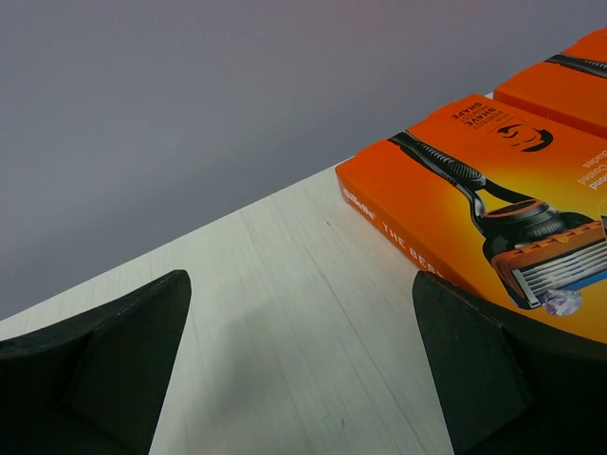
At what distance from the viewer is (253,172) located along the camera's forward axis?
27.4cm

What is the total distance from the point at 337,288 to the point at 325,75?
5.91 inches

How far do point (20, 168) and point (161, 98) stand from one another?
0.090 metres

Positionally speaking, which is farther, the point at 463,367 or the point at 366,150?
the point at 366,150

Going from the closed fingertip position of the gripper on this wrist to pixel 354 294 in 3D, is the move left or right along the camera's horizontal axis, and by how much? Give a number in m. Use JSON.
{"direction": "right", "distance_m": 0.027}

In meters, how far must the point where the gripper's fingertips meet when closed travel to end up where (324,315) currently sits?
0.031

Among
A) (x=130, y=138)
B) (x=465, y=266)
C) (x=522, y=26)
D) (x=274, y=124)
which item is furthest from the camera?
(x=522, y=26)

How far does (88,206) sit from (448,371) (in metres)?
0.230

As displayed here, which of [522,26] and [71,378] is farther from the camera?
[522,26]

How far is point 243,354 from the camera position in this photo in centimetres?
16.5

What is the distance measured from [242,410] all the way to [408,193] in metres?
0.117

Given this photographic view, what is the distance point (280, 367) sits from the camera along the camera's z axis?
156mm

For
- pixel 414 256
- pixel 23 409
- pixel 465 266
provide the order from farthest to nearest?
pixel 414 256
pixel 465 266
pixel 23 409

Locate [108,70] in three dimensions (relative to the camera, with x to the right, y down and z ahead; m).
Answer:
(-0.105, -0.085, 0.202)

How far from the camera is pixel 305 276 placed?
18.7 centimetres

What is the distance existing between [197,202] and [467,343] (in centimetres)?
21.5

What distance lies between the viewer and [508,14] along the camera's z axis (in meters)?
0.272

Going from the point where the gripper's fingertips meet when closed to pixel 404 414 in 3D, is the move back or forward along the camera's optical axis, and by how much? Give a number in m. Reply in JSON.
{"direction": "back", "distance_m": 0.019}

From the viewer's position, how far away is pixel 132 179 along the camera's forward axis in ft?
0.793

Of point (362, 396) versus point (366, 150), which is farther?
point (366, 150)

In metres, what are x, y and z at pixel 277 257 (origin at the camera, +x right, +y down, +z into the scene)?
(-0.013, 0.017, 0.201)

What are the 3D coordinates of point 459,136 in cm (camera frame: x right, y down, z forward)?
(8.1, -4.6, 19.1)

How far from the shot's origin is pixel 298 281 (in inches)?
7.32

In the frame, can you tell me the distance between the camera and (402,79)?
273 mm

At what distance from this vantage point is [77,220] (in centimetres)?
24.2

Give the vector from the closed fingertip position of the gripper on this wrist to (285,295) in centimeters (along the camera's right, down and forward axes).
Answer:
(-0.5, 1.5, 3.2)
